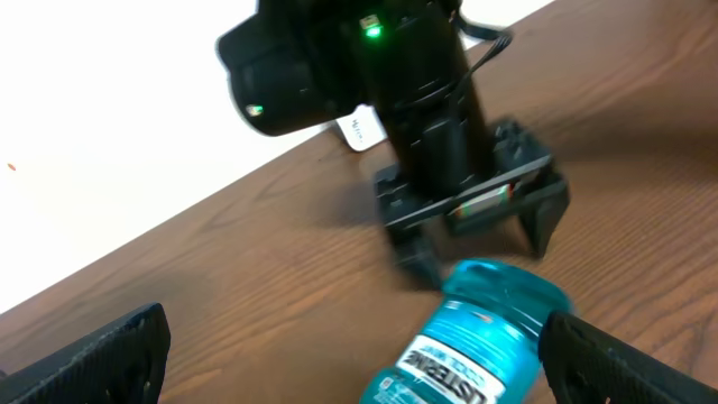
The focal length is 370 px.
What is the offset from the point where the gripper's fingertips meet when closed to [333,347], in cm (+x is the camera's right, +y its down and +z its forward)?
(-2.1, 7.7, 18.3)

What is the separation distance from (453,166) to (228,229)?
1.203ft

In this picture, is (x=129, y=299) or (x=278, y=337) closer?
(x=278, y=337)

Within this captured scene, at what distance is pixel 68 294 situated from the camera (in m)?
0.498

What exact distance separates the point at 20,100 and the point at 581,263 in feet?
2.075

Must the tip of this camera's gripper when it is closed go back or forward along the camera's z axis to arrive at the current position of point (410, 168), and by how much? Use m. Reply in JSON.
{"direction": "forward", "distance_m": 0.112}

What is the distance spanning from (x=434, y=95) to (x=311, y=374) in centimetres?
21.3

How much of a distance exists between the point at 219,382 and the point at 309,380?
83mm

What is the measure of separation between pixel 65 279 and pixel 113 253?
0.076 meters

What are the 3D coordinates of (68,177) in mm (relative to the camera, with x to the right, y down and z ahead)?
(-406, -34, 498)

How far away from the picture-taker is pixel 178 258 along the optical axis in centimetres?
46.5

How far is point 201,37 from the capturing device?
1.640ft

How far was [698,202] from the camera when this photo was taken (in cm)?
26.2

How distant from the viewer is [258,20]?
17.8 centimetres

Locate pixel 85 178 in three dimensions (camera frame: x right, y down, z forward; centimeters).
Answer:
(-38.9, -3.3, 50.7)

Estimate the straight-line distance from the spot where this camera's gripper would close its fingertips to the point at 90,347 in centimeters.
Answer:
5.7

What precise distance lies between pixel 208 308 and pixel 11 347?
0.291m

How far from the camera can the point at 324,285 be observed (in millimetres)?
334

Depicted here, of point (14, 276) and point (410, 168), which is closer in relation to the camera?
point (410, 168)

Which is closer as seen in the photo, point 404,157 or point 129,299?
point 404,157

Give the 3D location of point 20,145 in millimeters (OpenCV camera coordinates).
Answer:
(-439, -73, 463)

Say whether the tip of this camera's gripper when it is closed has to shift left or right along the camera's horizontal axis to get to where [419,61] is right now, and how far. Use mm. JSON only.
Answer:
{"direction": "right", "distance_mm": 27}

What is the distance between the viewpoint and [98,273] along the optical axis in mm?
514

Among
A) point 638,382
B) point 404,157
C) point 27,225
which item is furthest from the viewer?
point 27,225

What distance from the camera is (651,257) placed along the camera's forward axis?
24.3 centimetres

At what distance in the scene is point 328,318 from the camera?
30.2cm

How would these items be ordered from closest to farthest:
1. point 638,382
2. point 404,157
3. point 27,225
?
point 638,382 < point 404,157 < point 27,225
